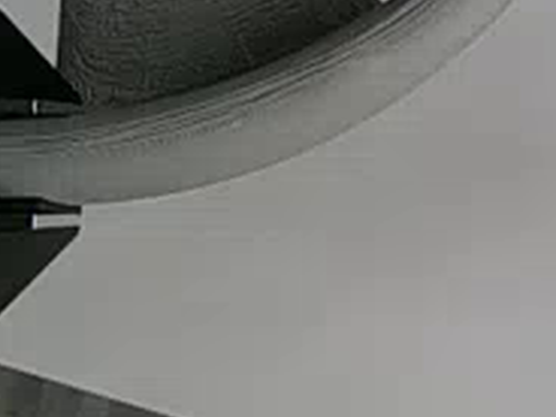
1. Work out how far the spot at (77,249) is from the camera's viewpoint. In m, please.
The depth is 0.521 meters.
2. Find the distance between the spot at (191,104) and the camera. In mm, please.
Approximately 119 millimeters.
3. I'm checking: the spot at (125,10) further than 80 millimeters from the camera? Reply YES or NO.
YES
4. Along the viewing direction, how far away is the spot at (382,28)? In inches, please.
Close to 4.7 inches.
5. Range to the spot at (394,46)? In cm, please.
About 12.0 centimeters.
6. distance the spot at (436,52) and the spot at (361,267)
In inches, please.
Roughly 12.8 inches.
